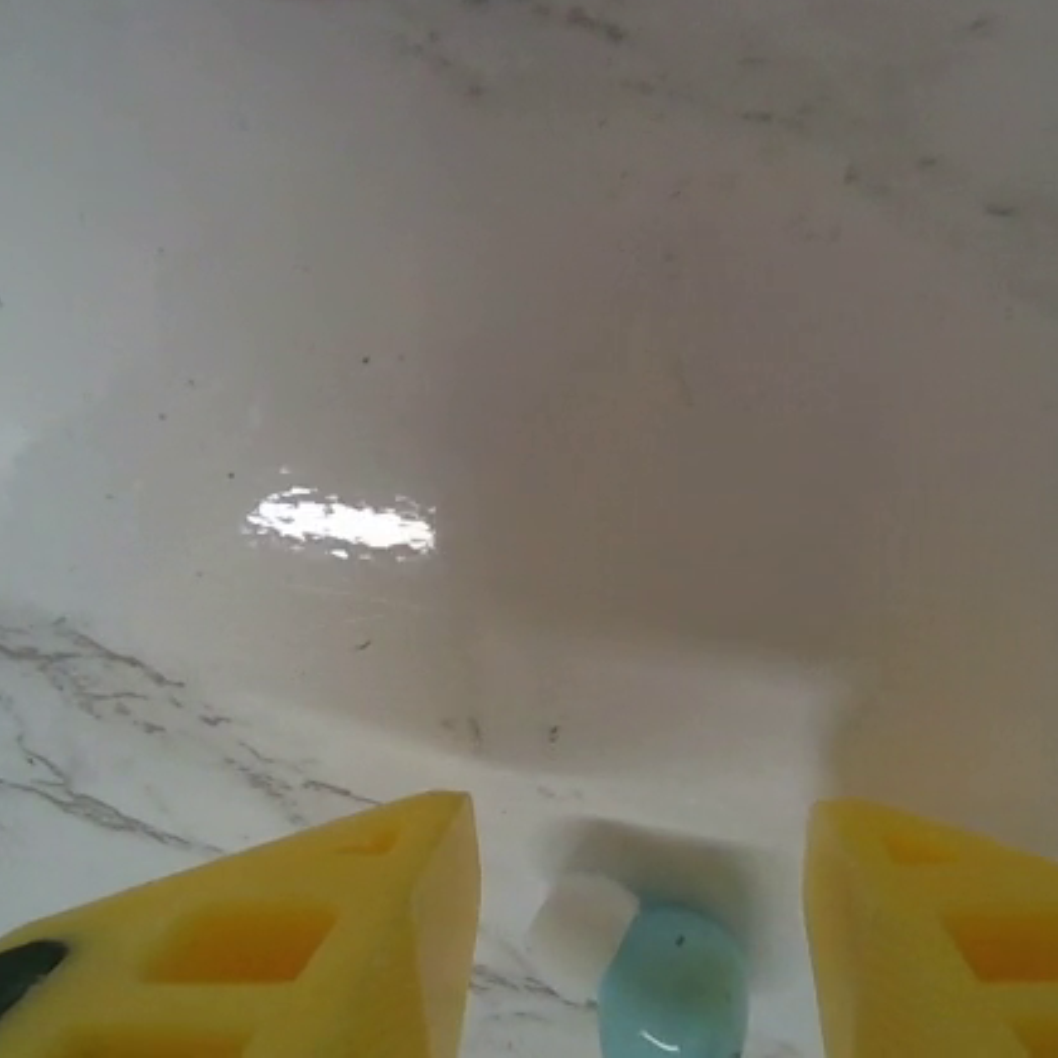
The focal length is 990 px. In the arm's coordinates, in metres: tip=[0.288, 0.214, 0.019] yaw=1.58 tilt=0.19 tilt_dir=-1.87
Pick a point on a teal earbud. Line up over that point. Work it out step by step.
Teal earbud: at (671, 988)
Where the gripper would land: (660, 791)
Offset right in the picture ≈ 0.003 m
Offset up in the picture ≈ -0.018 m
Picture right, in the arm's axes = (cos(yaw), sin(yaw)) = (cos(1.58), sin(1.58)) = (-0.009, 1.000)
Picture up, in the arm's axes = (-sin(yaw), cos(yaw)) = (-1.000, -0.009)
Move = offset right × picture right + offset up × picture up = 0.003 × (-0.009, 1.000) + (-0.018) × (-1.000, -0.009) = (0.018, 0.003) m
New position = tip + move = (0.288, 0.214) + (0.018, 0.003) = (0.306, 0.217) m
Length of the move = √(0.018² + 0.003²) = 0.018 m
Lined up before moving (within 0.02 m)? 0.018 < 0.02, so yes
